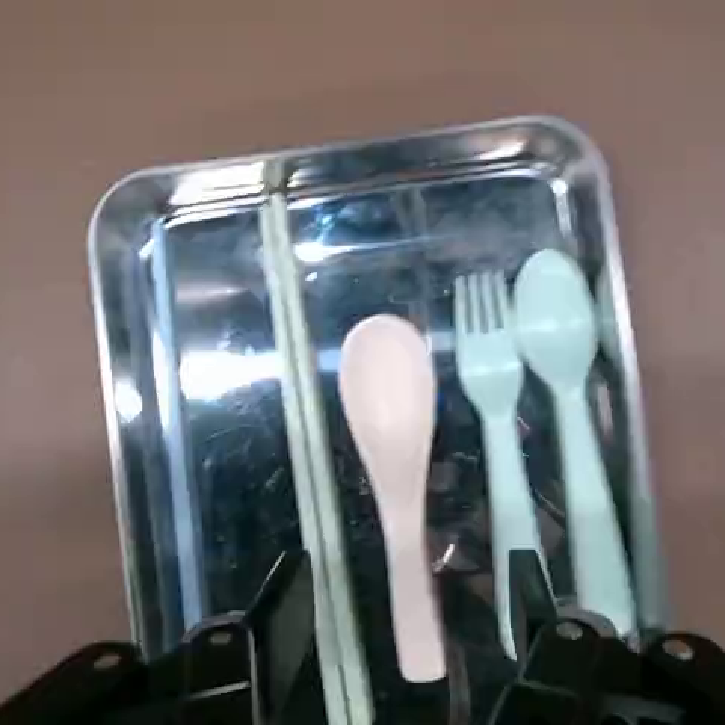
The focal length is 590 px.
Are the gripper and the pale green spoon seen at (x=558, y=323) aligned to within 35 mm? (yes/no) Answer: no
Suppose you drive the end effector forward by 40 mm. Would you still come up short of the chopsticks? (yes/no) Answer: yes
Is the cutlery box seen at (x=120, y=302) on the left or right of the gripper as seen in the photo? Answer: left
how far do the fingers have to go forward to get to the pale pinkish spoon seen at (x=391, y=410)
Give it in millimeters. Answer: 88 mm
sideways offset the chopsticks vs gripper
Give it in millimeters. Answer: left: 53 mm
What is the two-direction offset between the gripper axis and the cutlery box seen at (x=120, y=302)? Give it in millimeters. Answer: left: 129 mm, up: 70 mm
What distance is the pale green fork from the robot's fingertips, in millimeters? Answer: 105 mm
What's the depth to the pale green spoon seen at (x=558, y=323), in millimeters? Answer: 238 mm
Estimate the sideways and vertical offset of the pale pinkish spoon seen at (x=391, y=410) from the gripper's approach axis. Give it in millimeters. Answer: left: 14 mm, up: 26 mm
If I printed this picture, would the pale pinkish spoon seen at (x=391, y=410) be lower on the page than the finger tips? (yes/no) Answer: no
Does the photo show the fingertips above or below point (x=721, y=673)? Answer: above
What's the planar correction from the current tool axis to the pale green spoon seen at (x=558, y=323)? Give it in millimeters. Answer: right: 54 mm, up: 61 mm
